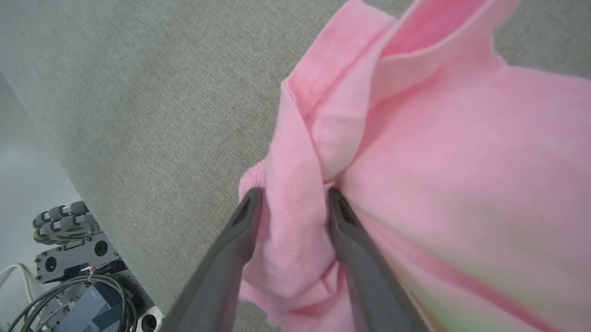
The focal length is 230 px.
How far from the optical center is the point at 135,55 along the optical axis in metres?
0.16

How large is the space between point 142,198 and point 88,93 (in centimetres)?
9.7

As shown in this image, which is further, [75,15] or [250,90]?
[75,15]

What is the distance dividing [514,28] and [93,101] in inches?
10.91

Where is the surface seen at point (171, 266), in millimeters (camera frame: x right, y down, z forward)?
(-77, 64, 139)

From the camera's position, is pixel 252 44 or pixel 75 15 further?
pixel 75 15

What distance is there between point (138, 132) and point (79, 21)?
0.409 feet

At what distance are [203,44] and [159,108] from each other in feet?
0.17

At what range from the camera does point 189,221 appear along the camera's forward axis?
0.14 metres

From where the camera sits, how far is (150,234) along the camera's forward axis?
0.473ft

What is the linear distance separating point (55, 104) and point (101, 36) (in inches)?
2.64

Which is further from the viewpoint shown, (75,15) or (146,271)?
(75,15)

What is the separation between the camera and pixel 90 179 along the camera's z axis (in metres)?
0.16

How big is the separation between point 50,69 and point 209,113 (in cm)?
16.6

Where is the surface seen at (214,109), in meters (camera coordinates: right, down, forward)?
(-0.049, -0.034, 0.139)

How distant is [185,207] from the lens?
0.454 feet

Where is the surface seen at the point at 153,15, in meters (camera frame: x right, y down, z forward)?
(-0.101, -0.107, 0.157)

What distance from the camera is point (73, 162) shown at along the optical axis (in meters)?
0.16

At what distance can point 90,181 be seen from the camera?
158mm

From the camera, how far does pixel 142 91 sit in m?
0.15

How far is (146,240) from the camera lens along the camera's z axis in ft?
0.47
